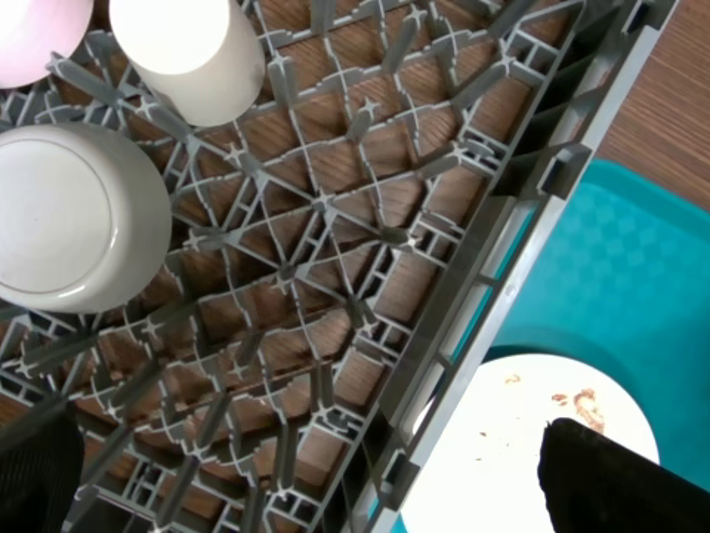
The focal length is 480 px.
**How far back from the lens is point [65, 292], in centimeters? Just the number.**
24.5

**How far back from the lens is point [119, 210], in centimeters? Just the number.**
24.4

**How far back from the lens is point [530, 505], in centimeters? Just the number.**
36.9

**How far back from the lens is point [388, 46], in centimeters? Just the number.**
32.7

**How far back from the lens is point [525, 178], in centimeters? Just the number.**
30.7

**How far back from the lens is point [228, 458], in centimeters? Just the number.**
33.8

